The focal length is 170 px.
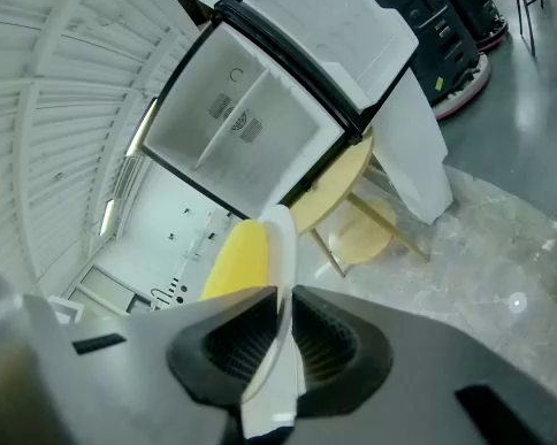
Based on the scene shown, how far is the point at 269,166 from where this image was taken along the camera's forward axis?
0.659 m

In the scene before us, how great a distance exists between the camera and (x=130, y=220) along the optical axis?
4186mm

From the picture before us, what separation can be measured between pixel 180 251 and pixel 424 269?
5.522 metres

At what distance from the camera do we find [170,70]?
2.225 m

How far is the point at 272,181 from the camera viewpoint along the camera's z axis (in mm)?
659

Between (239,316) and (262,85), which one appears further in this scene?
(262,85)

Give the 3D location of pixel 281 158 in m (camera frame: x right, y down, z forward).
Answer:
(0.010, -0.250, 0.642)

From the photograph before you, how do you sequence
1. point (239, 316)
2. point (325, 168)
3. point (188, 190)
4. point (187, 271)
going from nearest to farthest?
point (239, 316) < point (325, 168) < point (187, 271) < point (188, 190)

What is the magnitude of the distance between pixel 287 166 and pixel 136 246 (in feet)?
19.529

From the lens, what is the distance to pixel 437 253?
0.668 metres

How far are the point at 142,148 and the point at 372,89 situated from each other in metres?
0.620

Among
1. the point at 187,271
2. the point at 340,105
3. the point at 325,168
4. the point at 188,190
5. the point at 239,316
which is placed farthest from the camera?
the point at 188,190

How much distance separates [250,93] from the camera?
390mm

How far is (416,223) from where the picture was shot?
33.03 inches

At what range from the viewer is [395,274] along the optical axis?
811 millimetres

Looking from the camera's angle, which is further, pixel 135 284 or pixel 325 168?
pixel 135 284

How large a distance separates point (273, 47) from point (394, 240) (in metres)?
1.069

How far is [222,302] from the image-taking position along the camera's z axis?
0.270 ft

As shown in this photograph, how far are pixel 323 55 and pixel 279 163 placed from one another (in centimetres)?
41.3

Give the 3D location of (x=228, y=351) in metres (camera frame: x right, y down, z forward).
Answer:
(-0.023, 0.058, 0.068)

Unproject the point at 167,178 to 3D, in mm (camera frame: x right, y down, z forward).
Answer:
(-2682, -1002, 3708)

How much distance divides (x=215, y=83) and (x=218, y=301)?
0.680m

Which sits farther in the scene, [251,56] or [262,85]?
[262,85]
